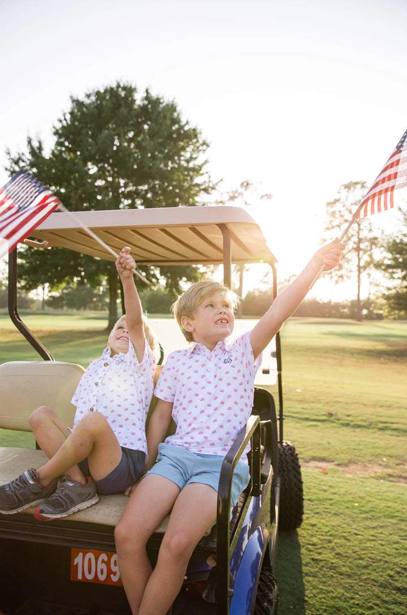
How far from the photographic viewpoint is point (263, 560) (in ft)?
6.85

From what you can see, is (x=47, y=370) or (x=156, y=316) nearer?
(x=47, y=370)

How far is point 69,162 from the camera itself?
17125 millimetres

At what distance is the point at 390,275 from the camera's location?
2244 centimetres

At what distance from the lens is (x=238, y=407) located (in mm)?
2006

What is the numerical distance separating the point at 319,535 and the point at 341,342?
57.4ft

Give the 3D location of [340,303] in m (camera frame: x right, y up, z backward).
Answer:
(10.61, 0.31, -35.34)

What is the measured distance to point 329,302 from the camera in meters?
35.2

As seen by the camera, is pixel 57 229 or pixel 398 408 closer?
pixel 57 229

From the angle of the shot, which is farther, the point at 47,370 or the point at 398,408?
the point at 398,408

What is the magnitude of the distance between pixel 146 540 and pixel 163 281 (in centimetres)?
1694

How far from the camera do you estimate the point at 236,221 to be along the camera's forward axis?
7.20 feet

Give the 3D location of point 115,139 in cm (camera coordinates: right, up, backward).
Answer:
(-345, 658, -1783)

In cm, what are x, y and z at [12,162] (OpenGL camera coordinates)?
(-782, 595, -1862)

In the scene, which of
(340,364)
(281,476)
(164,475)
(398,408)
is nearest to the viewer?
(164,475)

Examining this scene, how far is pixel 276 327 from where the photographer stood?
6.95 feet

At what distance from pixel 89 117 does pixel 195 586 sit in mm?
19251

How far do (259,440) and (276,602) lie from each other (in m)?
0.74

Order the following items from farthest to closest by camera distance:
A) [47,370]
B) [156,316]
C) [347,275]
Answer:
[347,275] → [156,316] → [47,370]

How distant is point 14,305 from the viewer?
2.91 meters

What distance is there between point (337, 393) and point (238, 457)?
759 cm

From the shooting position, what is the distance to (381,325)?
29.6 m

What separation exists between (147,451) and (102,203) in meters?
15.6
